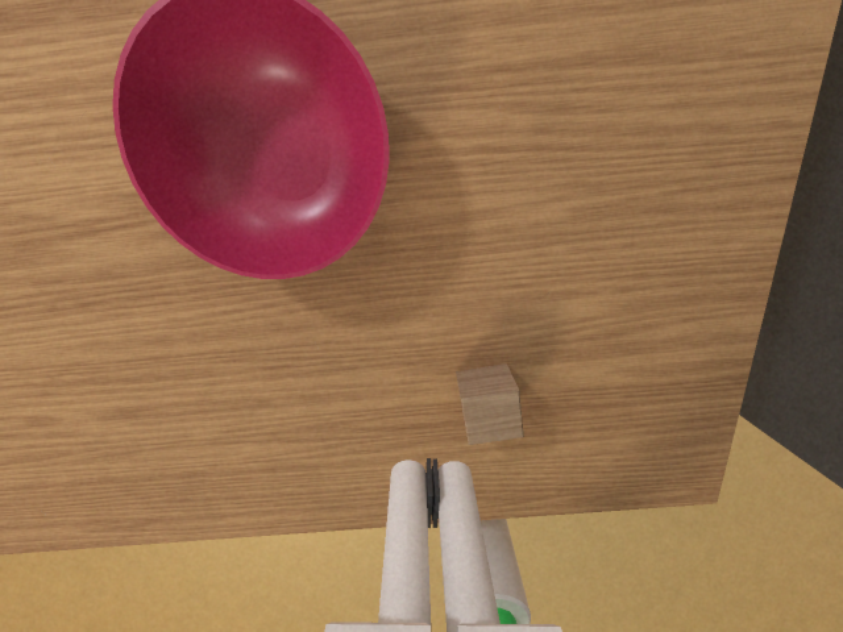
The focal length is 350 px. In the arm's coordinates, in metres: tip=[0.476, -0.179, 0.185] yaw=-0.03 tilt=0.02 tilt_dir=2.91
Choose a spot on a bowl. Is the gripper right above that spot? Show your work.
Bowl: pixel (252, 132)
Going straight down, the gripper lands at: (426, 323)
Offset right in the picture ≈ -0.126 m
Offset up in the picture ≈ 0.137 m
Picture right, in the arm's axes = (cos(yaw), sin(yaw)) = (cos(-0.03), sin(-0.03)) = (1.000, -0.030)
Picture up, in the arm's axes = (-sin(yaw), cos(yaw)) = (0.030, 1.000)
Move = offset right × picture right + offset up × picture up = -0.126 × (1.000, -0.030) + 0.137 × (0.030, 1.000) = (-0.122, 0.141) m
New position = tip + move = (0.476, -0.179) + (-0.122, 0.141) = (0.354, -0.038) m
Distance to move = √((-0.122)² + 0.141²) = 0.186 m
Lined up (within 0.02 m)? 0.186 ≥ 0.02, so no
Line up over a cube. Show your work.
Cube: pixel (490, 404)
Going straight down, the gripper lands at: (426, 323)
Offset right in the picture ≈ 0.051 m
Offset up in the picture ≈ -0.046 m
Picture right, in the arm's axes = (cos(yaw), sin(yaw)) = (cos(-0.03), sin(-0.03)) = (1.000, -0.030)
Picture up, in the arm's axes = (-sin(yaw), cos(yaw)) = (0.030, 1.000)
Move = offset right × picture right + offset up × picture up = 0.051 × (1.000, -0.030) + (-0.046) × (0.030, 1.000) = (0.050, -0.048) m
New position = tip + move = (0.476, -0.179) + (0.050, -0.048) = (0.526, -0.227) m
Distance to move = √(0.050² + (-0.048)²) = 0.069 m
Lined up before moving (within 0.02 m)? 0.069 ≥ 0.02, so no
